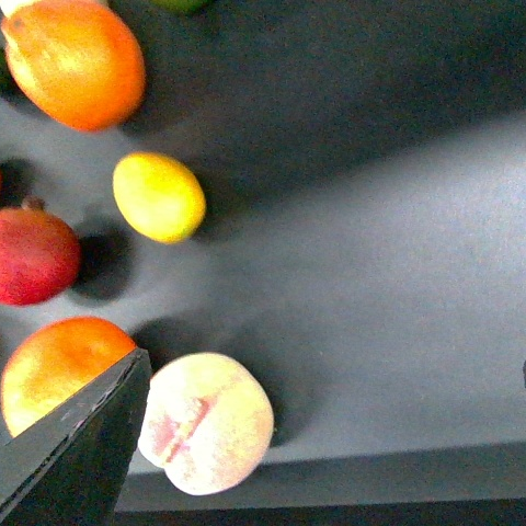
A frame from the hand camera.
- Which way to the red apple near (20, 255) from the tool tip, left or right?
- Left
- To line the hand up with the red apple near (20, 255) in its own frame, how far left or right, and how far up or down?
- 21.8 centimeters to the left; 8.6 centimeters down
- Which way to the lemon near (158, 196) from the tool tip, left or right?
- Left
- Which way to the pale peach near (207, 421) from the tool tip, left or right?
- Left
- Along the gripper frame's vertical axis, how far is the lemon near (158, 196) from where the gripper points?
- 3.7 centimeters down
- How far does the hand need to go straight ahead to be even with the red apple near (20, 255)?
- ~21.1 centimeters
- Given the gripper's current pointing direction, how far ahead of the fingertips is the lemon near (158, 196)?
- ~20.5 centimeters
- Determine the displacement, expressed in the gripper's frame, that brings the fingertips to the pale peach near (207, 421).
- 5.9 centimeters to the left; 12.6 centimeters down; 9.2 centimeters forward
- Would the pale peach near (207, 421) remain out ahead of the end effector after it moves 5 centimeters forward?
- Yes
